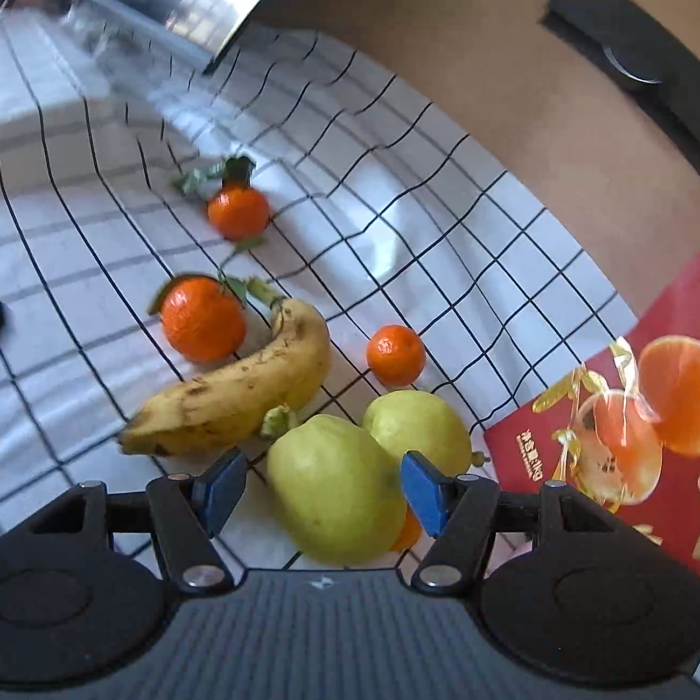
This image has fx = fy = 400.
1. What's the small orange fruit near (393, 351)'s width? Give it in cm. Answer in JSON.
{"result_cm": 4.2}
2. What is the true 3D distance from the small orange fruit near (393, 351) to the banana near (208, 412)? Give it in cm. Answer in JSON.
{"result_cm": 14.5}
